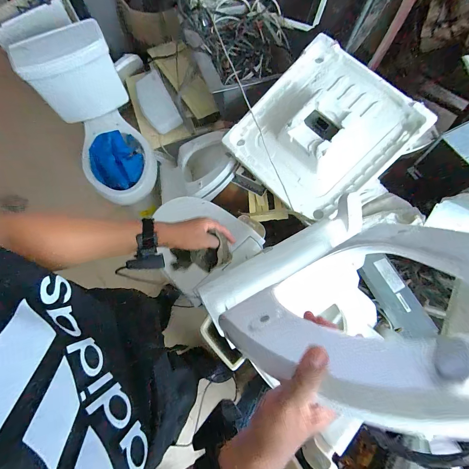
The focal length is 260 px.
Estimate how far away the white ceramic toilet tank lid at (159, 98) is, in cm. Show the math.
Edge pixels: (142, 77), (170, 131)
Physical size ≈ 37.0 cm
Size in the image = √((170 - 142)² + (131 - 77)²) = 61 px
Depth = focal length · physical size / size in the image = 260 · 37.0 / 61 = 157.7 cm
